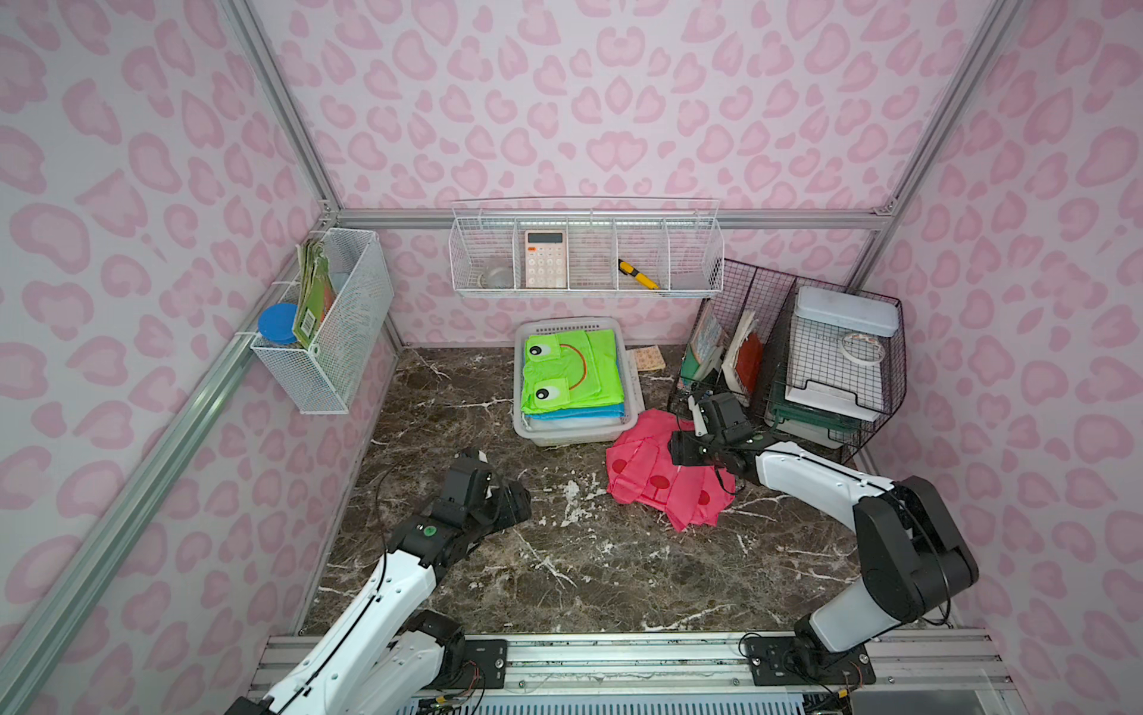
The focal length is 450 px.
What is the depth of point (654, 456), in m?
0.982
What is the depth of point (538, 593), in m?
0.827
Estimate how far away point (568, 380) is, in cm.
100.8
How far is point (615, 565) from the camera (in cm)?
85.4
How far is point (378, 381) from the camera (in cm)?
118.9
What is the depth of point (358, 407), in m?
1.092
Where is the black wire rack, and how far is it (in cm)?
(829, 359), 91.4 cm
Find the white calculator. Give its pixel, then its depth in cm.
(545, 263), 95.9 cm
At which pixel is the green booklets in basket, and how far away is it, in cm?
(318, 289), 74.3 cm
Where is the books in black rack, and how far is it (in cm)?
(742, 366), 107.6 cm
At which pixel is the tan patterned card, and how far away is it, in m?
(647, 358), 1.191 m
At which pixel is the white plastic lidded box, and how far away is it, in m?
(830, 361), 0.907 m
